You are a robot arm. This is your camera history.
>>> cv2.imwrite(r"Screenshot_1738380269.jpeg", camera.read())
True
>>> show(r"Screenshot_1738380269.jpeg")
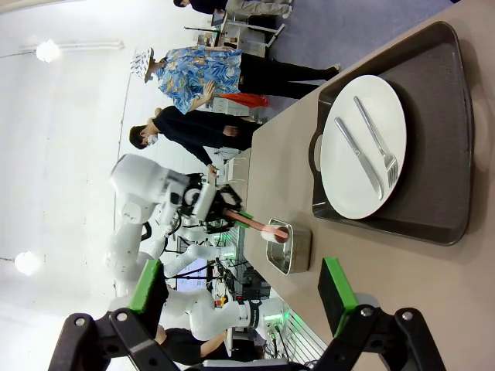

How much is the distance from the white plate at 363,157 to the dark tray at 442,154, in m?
about 0.16 metres
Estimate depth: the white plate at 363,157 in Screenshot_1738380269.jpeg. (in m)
about 0.46 metres
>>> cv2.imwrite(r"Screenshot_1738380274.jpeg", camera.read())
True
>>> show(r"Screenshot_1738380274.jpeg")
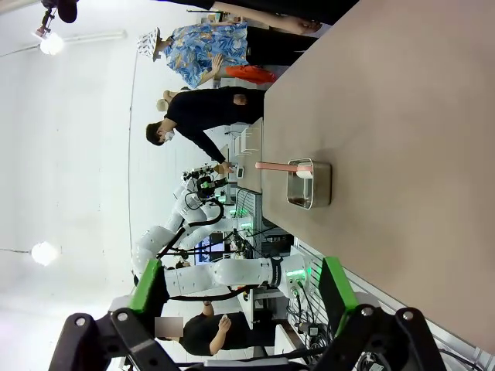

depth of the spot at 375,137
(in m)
about 0.50 metres
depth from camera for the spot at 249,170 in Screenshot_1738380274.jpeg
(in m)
about 2.57 metres
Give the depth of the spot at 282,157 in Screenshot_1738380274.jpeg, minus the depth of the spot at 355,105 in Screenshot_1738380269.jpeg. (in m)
0.55 metres
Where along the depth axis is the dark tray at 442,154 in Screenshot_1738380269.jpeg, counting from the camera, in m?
about 0.31 metres
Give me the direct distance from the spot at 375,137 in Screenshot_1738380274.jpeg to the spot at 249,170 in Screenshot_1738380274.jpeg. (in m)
about 2.09 metres
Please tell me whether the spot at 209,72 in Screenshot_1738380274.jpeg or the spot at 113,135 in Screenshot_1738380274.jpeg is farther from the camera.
the spot at 113,135 in Screenshot_1738380274.jpeg
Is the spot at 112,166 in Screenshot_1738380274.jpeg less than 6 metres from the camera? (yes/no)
yes
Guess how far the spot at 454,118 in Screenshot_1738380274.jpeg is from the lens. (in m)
about 0.31 metres
